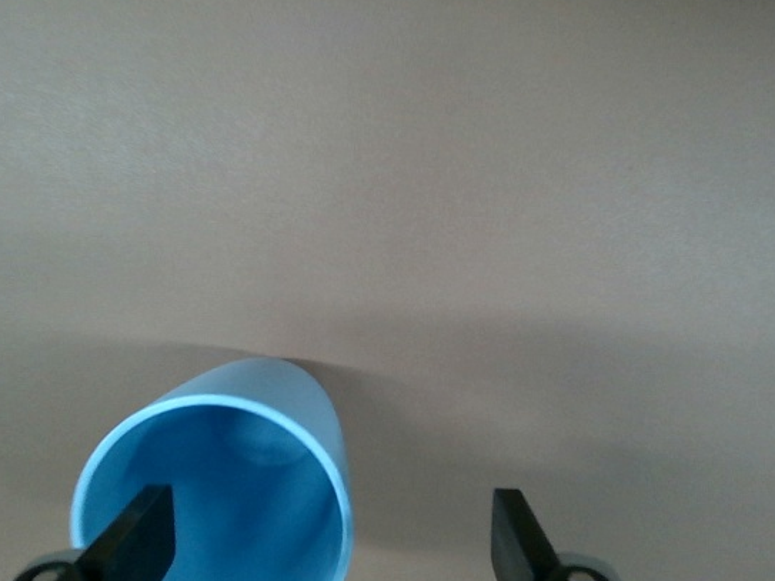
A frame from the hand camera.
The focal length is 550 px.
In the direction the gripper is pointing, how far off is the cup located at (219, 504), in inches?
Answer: 2.3
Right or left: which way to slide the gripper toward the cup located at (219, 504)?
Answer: left
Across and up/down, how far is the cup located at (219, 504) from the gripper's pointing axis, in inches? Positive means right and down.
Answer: [-2.0, 1.2]
